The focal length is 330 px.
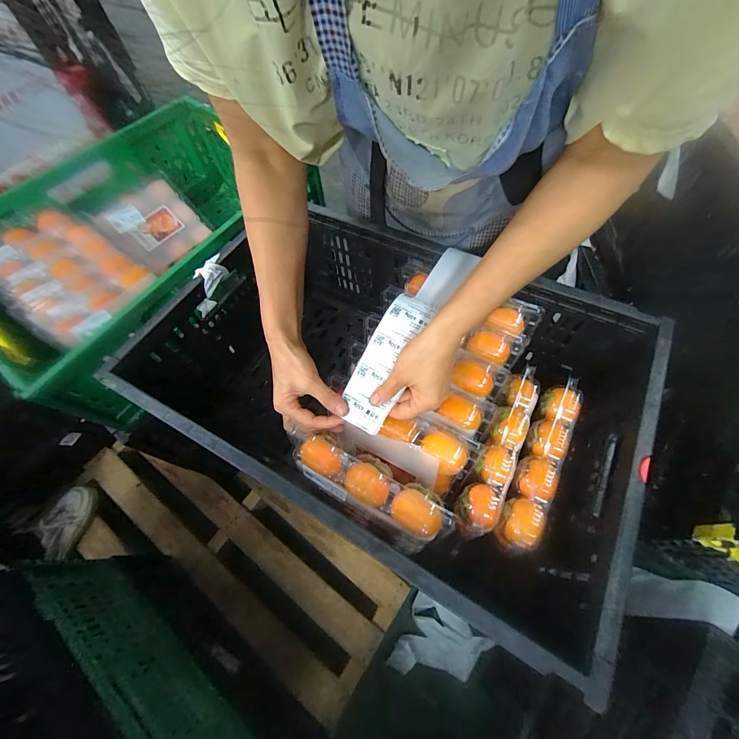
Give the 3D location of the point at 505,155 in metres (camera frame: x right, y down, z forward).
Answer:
(0.115, -0.181, 0.277)

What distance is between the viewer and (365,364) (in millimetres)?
393

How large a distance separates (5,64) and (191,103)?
0.909 m

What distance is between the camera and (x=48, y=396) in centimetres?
46.4

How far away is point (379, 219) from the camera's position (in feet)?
1.646

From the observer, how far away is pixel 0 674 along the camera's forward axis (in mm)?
403

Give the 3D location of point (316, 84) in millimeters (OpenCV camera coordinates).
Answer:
(-42, -226, 260)

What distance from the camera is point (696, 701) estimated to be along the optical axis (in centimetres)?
42.9

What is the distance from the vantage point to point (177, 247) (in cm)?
73.9

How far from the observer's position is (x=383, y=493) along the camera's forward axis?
0.363m

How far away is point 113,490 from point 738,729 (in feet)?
4.364

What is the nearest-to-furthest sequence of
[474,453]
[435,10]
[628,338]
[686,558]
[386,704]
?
1. [435,10]
2. [474,453]
3. [628,338]
4. [686,558]
5. [386,704]

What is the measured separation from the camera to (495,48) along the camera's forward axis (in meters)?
0.192

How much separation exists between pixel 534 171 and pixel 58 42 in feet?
7.439

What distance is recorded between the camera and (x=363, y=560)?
87.6 cm

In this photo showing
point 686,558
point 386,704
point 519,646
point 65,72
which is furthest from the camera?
point 65,72

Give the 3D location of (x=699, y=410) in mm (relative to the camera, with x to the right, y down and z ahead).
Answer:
(579, 71, 575)

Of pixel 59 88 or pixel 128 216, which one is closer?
pixel 128 216

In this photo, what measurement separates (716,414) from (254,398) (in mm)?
814

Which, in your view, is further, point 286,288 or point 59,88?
point 59,88

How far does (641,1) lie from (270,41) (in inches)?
8.42

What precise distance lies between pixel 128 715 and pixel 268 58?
774 millimetres

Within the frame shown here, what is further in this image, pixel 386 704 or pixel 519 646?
pixel 386 704
